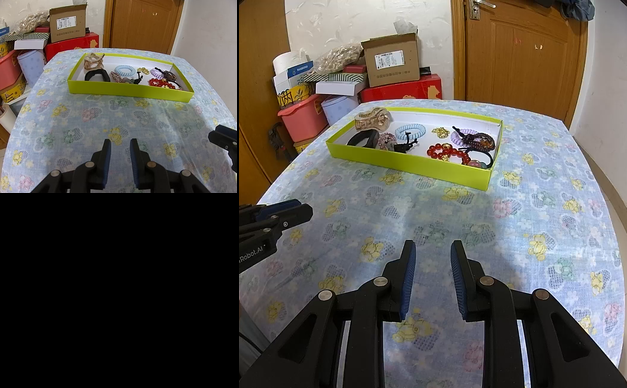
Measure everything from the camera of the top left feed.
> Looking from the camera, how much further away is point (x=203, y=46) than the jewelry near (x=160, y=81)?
About 65.9 centimeters
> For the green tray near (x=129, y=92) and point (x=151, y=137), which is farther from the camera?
The green tray near (x=129, y=92)
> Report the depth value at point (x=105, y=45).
About 98.6 centimeters
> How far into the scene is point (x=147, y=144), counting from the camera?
About 15.9 centimeters
